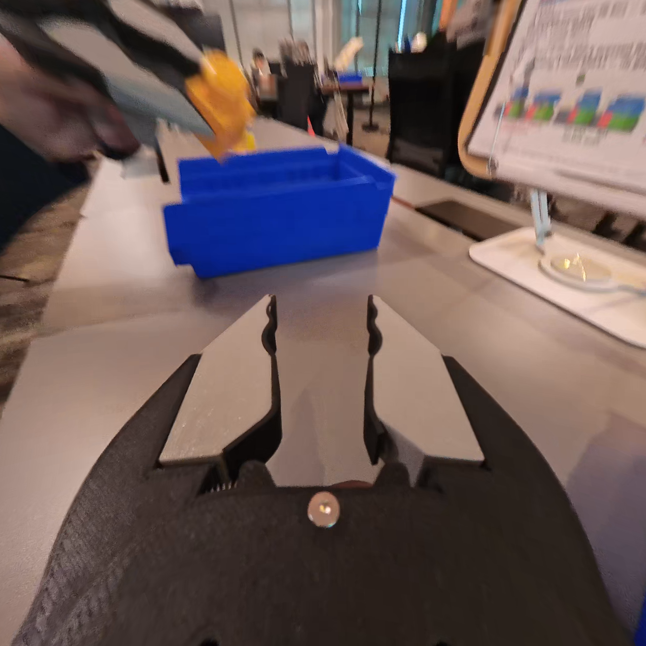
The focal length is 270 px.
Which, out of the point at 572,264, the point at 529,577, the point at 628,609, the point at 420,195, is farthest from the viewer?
the point at 420,195

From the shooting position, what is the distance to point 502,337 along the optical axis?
0.908 feet

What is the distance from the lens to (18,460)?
0.648 ft

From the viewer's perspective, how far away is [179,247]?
31.9 cm

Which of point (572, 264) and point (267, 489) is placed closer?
point (267, 489)

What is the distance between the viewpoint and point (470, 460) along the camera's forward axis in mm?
62

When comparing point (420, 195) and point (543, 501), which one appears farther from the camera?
point (420, 195)

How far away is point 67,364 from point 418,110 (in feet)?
5.516

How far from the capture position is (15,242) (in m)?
2.178

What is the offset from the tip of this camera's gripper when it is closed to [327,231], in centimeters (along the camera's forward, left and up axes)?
(21.3, -0.6, 10.9)

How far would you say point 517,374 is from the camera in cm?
24.4

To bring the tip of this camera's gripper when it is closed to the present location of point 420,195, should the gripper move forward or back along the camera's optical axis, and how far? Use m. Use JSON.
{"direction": "forward", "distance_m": 0.431}

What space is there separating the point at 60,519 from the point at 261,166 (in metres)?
0.497

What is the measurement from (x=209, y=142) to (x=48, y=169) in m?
0.175

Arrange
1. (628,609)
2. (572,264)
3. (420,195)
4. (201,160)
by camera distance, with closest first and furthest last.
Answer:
(628,609), (572,264), (201,160), (420,195)

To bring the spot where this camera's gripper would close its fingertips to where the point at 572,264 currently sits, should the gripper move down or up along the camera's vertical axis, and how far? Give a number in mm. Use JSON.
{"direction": "up", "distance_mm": 61}

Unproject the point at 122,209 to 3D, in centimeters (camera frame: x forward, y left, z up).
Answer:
(56.0, 41.4, 23.5)

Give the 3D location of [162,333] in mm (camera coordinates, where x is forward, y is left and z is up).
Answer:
(291, 172, -12)

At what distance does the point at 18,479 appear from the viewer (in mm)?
188

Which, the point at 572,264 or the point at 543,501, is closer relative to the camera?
the point at 543,501

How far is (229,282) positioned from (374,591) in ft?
1.174

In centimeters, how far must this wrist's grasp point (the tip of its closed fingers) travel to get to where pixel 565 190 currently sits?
26.1

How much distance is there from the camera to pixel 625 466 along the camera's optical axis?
186mm

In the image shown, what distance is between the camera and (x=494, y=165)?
0.972ft

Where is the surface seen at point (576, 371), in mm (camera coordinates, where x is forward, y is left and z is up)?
(244, -229, -44)

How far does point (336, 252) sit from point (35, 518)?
1.242 ft

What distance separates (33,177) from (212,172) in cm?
24.7
